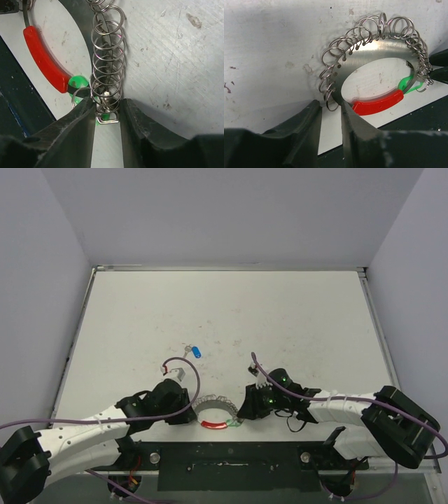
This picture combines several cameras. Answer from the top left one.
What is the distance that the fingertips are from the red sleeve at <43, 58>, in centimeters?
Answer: 8.7 cm
